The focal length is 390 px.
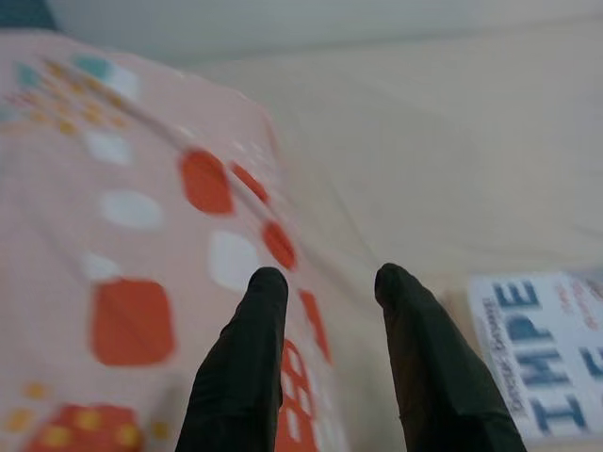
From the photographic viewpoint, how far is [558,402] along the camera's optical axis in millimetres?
323

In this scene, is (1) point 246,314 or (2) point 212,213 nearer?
(1) point 246,314

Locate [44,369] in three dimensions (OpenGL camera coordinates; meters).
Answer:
(-0.124, -0.068, -0.184)

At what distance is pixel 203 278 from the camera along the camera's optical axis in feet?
0.884

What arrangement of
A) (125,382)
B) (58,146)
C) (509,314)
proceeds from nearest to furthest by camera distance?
(125,382)
(58,146)
(509,314)

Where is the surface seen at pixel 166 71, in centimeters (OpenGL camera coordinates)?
(-16.6, 18.8, -46.1)

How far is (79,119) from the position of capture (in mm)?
329

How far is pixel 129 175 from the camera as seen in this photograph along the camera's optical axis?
305 mm

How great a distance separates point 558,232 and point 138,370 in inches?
18.66

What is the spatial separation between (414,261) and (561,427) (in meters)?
0.195

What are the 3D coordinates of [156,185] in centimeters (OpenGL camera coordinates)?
(-11.9, 3.4, -31.0)

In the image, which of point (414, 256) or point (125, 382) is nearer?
point (125, 382)

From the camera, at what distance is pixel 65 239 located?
0.243 metres

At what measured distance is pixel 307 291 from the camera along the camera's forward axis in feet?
1.132

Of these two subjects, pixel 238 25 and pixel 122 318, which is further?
pixel 238 25

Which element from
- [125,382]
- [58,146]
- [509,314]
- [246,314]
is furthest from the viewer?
[509,314]

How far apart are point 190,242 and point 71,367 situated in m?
0.116

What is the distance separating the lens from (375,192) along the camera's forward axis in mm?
519

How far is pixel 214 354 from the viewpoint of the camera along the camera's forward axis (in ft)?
0.234

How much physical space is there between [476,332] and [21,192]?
1.280 ft

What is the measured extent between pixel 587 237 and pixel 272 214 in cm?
37.6

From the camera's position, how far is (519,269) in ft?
1.393

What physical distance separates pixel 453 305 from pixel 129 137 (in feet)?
1.149
